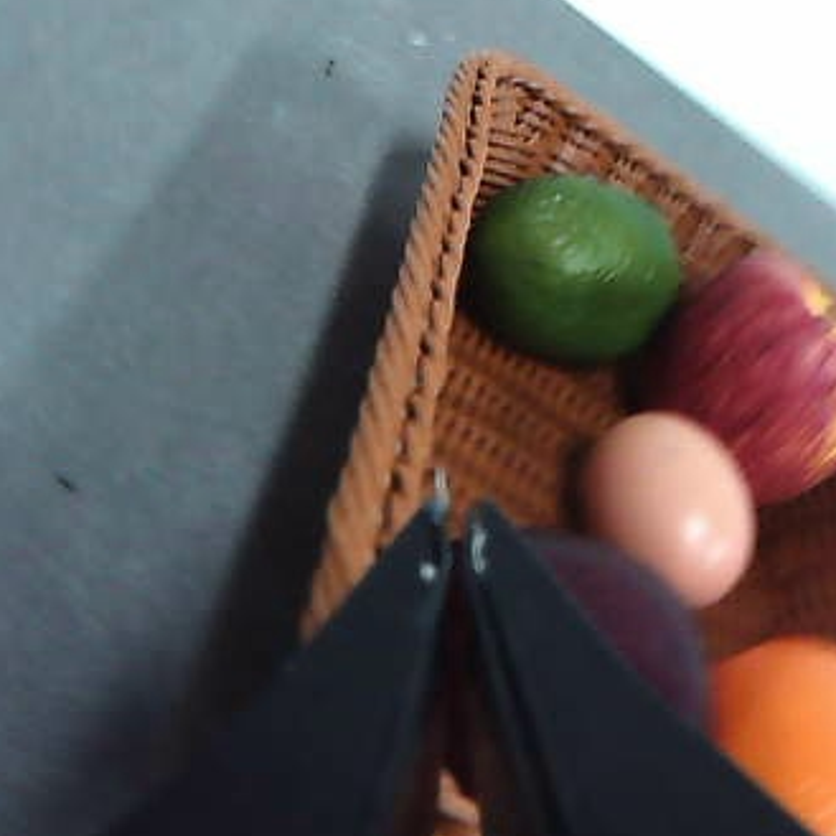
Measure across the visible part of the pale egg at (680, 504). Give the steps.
Physical size ≈ 4.9 cm
Edges: (597, 445), (750, 555)
Apparent size = √((750 - 597)² + (555 - 445)²) = 188 px
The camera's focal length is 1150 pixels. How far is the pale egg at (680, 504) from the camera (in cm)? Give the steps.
Depth = focal length · physical size / apparent size = 1150 · 4.9 / 188 = 30.0 cm
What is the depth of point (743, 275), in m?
0.37
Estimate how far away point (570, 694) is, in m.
0.09
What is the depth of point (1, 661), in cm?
21.1
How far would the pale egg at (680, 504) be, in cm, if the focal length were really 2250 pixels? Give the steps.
Depth = focal length · physical size / apparent size = 2250 · 4.9 / 188 = 58.6 cm
